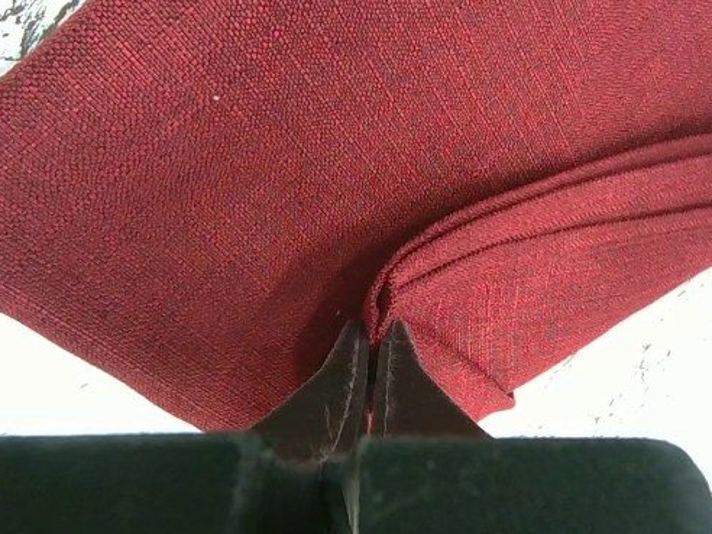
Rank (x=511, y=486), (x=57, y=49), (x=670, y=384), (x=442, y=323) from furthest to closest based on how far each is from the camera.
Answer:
1. (x=670, y=384)
2. (x=442, y=323)
3. (x=57, y=49)
4. (x=511, y=486)

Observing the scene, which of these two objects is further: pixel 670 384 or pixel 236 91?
pixel 670 384

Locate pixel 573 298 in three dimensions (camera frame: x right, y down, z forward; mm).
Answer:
(74, 11, 189)

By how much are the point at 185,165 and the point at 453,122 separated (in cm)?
7.2

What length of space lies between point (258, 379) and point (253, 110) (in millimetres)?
79

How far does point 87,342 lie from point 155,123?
0.059 meters

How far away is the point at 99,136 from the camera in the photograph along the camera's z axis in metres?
0.128

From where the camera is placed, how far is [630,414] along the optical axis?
0.269 m

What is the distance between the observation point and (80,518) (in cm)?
3.3

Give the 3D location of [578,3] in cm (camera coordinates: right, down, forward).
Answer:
(6.2, -7.3, 15.2)

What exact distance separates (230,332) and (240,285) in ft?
0.048

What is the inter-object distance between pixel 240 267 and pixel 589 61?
11.6 cm

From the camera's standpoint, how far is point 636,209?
180 mm

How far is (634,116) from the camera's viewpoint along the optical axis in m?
0.175

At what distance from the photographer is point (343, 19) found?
0.444 feet

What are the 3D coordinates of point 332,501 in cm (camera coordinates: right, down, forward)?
(-0.2, 2.1, 5.1)

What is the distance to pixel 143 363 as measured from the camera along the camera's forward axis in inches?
6.21

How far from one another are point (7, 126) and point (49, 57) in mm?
17

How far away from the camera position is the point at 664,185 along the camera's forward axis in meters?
0.181

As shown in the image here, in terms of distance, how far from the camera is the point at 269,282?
0.528ft

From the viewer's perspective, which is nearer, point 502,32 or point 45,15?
point 45,15

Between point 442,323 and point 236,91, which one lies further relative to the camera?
point 442,323

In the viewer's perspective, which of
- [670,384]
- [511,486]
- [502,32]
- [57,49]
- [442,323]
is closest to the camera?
[511,486]
